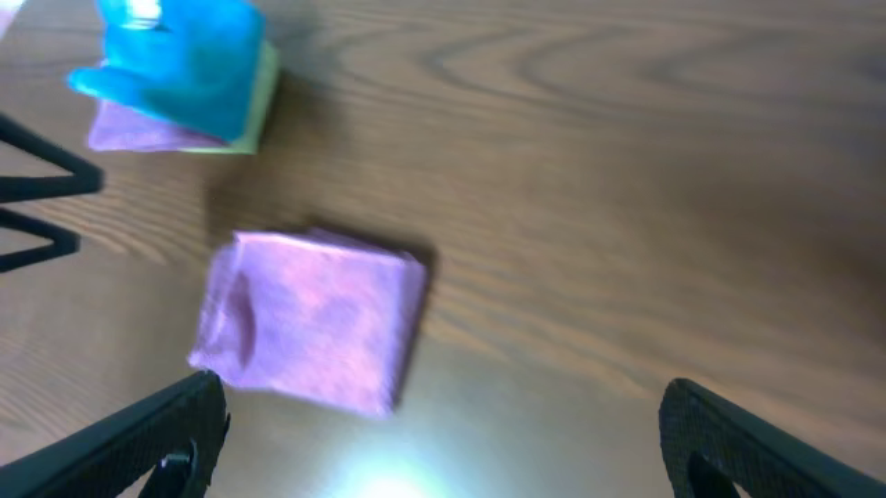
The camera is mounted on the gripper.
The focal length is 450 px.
### How much higher or lower than the tool line is the cloth at 176,74, as seen by the wrist camera?
1.8 inches up

### Am I, at my fingertips, closer than 20 inches to the purple fabric at 312,302?
yes

### is the cloth at 176,74 left of the jaws
yes

### How much further along its pointing direction must the tool tip go to reach the level of the cloth at 176,74?
14.4 inches

